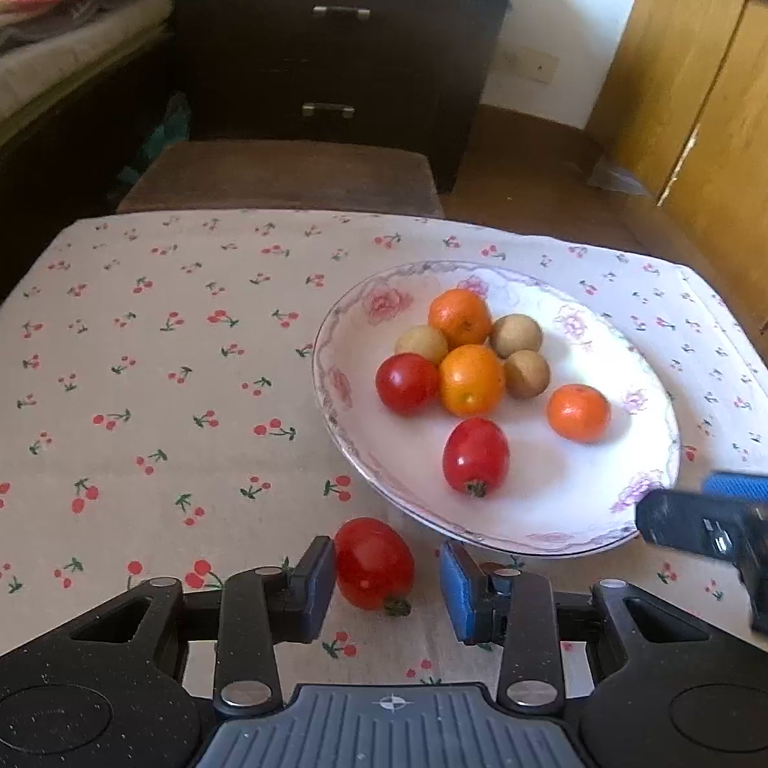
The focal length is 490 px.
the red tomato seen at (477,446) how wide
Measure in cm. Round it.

Approximately 3 cm.

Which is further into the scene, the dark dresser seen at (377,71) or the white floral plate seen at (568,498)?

Looks like the dark dresser.

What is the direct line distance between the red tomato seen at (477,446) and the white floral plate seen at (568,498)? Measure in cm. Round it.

Somewhere around 6 cm.

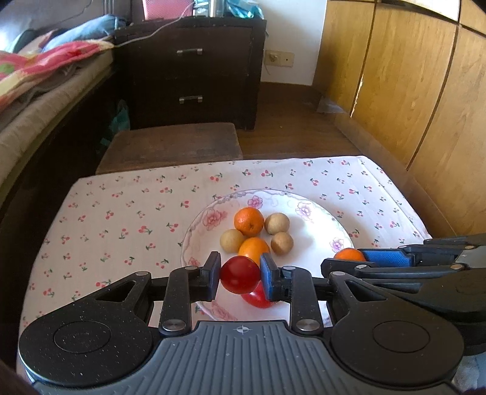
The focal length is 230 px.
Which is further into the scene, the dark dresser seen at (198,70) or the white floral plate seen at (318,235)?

Looks like the dark dresser.

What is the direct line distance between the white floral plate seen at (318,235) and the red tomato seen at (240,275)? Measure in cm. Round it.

Somewhere around 16 cm.

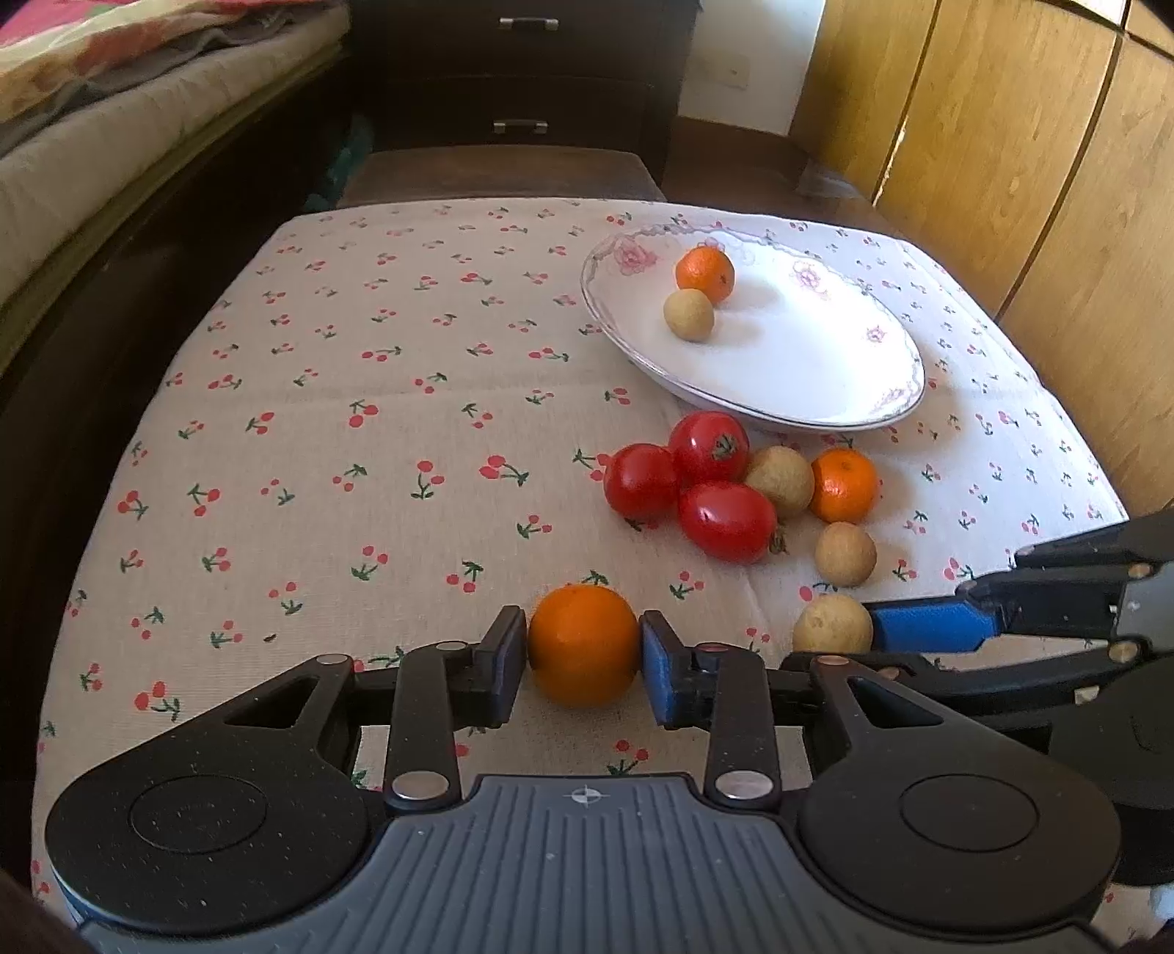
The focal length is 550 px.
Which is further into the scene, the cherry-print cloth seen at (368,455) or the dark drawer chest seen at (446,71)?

Looks like the dark drawer chest.

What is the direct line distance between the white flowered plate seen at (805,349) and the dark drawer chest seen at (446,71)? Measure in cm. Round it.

Somewhere around 82 cm.

